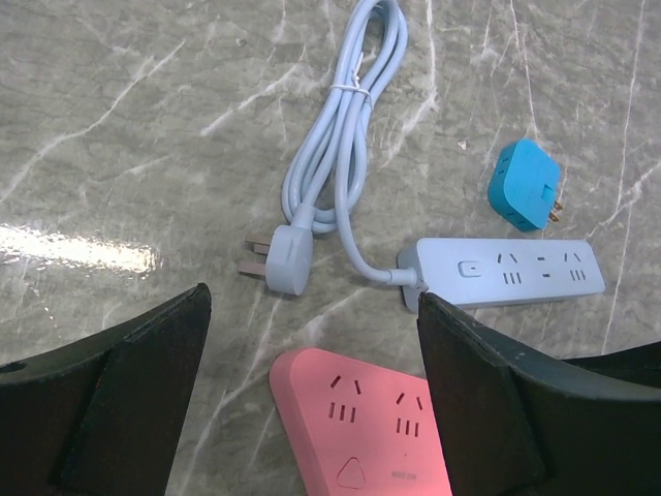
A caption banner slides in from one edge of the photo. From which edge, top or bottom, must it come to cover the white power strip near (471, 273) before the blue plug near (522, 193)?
bottom

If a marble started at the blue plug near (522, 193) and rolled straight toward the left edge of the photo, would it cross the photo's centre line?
yes

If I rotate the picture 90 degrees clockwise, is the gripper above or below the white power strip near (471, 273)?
above

